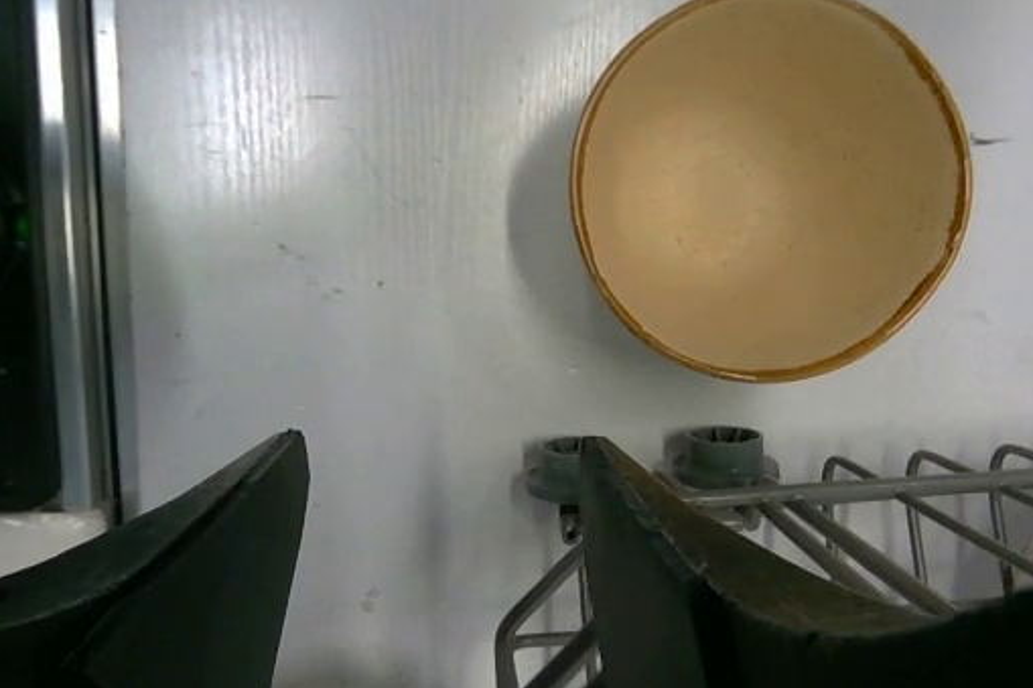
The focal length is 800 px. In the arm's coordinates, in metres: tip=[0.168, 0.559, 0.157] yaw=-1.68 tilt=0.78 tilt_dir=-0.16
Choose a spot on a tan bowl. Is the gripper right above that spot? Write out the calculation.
Tan bowl: at (772, 177)
Where the gripper would land: (434, 362)
Error right in the image ≈ 0.116 m
Error up in the image ≈ 0.065 m
Image right, in the arm's axes = (cos(yaw), sin(yaw)) = (cos(-1.68), sin(-1.68)) = (-0.109, -0.994)
Image up, in the arm's axes = (-sin(yaw), cos(yaw)) = (0.994, -0.109)
Move = error right * image right + error up * image up = 0.116 * (-0.109, -0.994) + 0.065 * (0.994, -0.109) = (0.052, -0.122) m
Goal = tip + move = (0.168, 0.559) + (0.052, -0.122) = (0.220, 0.437) m
Distance to move = sqrt(0.052^2 + (-0.122)^2) = 0.133 m
Lined up (within 0.02 m)? 0.133 >= 0.02, so no
